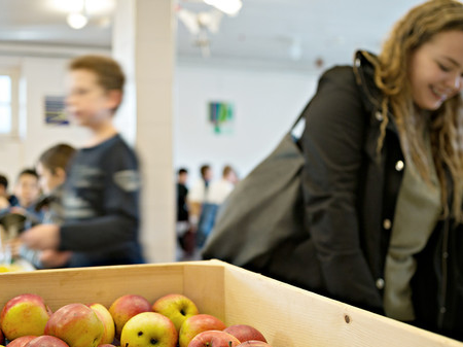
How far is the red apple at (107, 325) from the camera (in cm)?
93.0
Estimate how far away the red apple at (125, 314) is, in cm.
97.4
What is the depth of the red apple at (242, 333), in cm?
87.4
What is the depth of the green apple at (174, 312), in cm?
100.4
